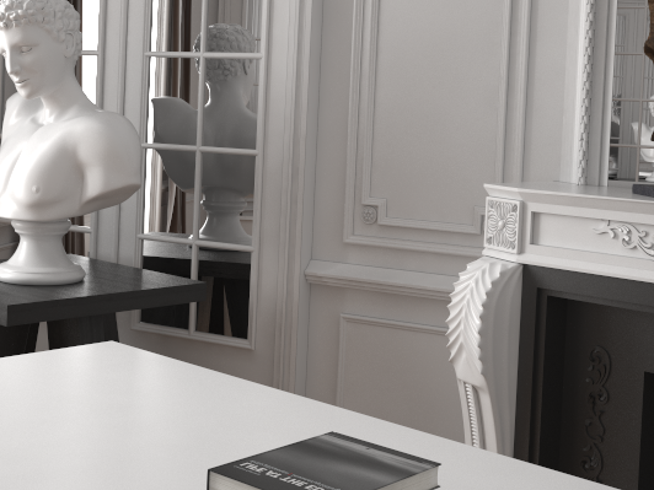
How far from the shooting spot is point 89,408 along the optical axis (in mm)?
2051

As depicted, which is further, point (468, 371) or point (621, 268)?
point (468, 371)

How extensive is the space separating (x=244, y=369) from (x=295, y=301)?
333mm

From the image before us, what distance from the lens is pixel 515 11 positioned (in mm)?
3352

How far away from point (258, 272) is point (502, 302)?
108 centimetres

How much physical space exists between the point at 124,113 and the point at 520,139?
57.7 inches

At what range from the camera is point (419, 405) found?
3.61 meters

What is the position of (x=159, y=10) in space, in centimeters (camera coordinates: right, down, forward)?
(-61, -85, 384)

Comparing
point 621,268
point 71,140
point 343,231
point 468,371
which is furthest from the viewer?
point 343,231

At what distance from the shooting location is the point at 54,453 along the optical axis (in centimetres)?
178

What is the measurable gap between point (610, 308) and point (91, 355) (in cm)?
137

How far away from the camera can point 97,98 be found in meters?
3.97

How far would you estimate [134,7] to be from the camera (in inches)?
153

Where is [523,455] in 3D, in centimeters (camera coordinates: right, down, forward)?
(52, 55, 300)

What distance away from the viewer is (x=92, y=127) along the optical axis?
326 cm

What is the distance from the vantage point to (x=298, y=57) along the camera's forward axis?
3600mm

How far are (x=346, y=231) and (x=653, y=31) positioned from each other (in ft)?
4.08

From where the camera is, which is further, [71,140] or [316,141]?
[316,141]

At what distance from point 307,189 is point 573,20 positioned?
102 cm

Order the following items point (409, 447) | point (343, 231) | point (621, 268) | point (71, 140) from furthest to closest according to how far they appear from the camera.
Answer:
1. point (343, 231)
2. point (71, 140)
3. point (621, 268)
4. point (409, 447)

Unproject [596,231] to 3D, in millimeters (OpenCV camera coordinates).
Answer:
(685, -38, 2820)

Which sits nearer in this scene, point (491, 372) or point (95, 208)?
point (491, 372)

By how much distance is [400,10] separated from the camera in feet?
11.5
